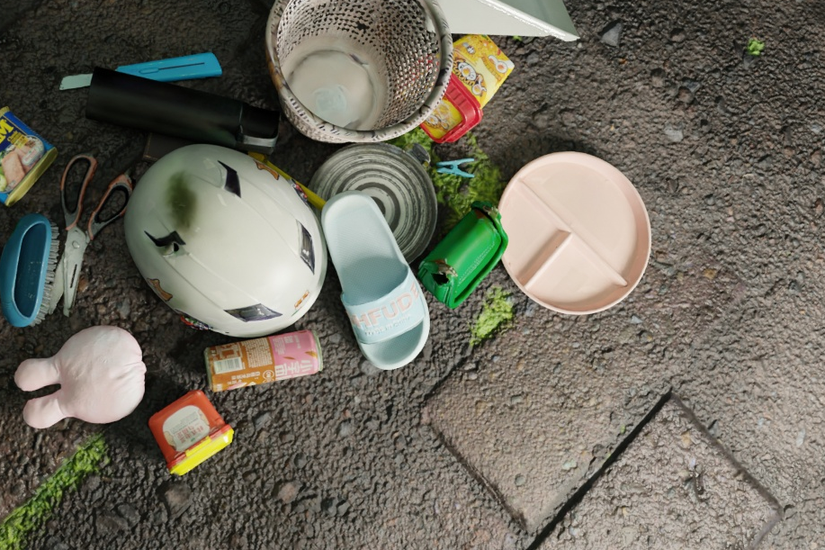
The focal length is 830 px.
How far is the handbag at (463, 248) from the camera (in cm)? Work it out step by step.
Edges: (499, 213), (430, 292)
Actual size across the line of sight ≈ 13.8 cm
Apparent size = √((499 - 430)² + (292 - 213)²) = 105 px
Depth = focal length × actual size / apparent size = 830 × 13.8 / 105 = 109.1 cm
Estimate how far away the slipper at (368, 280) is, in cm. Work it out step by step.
Edges: (342, 192), (407, 363)
Actual size across the line of sight ≈ 23.5 cm
Apparent size = √((407 - 342)² + (363 - 192)²) = 183 px
Depth = focal length × actual size / apparent size = 830 × 23.5 / 183 = 106.6 cm
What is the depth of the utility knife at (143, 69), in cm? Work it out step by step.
Edges: (60, 83), (220, 63)
Actual size across the line of sight ≈ 21.7 cm
Apparent size = √((220 - 60)² + (83 - 63)²) = 161 px
Depth = focal length × actual size / apparent size = 830 × 21.7 / 161 = 111.9 cm
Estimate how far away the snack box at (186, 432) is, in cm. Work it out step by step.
Edges: (167, 467), (231, 426)
Actual size across the line of sight ≈ 9.5 cm
Apparent size = √((231 - 167)² + (467 - 426)²) = 76 px
Depth = focal length × actual size / apparent size = 830 × 9.5 / 76 = 103.8 cm
